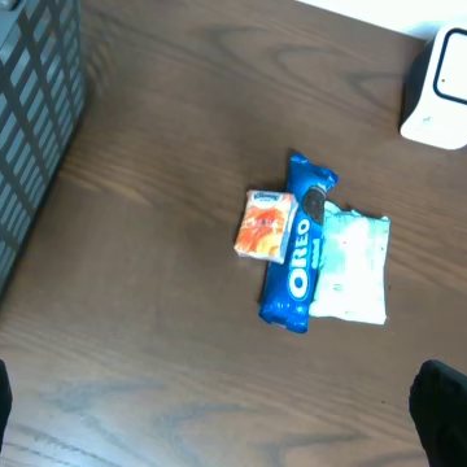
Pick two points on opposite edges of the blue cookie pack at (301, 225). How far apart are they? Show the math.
Real span ≈ 18.4 cm
Edge pixels: (282, 325), (314, 164)
Span in the image = √((314 − 282)² + (325 − 164)²) = 164 px
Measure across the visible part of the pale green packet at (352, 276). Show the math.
Real span ≈ 11.5 cm
Edge pixels: (347, 320), (360, 214)
Span in the image = √((360 − 347)² + (320 − 214)²) = 107 px
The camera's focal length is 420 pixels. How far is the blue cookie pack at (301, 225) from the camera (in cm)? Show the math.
Depth = focal length × real span ÷ span in the image = 420 × 18.4 ÷ 164 = 47.1 cm
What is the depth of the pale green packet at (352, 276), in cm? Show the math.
Depth = focal length × real span ÷ span in the image = 420 × 11.5 ÷ 107 = 45.1 cm
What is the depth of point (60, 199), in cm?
46.6
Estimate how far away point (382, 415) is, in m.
0.444
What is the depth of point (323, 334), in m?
0.460
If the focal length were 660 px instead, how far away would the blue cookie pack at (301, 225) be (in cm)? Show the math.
Depth = focal length × real span ÷ span in the image = 660 × 18.4 ÷ 164 = 74.0 cm
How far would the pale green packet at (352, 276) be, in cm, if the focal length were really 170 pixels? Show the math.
Depth = focal length × real span ÷ span in the image = 170 × 11.5 ÷ 107 = 18.3 cm
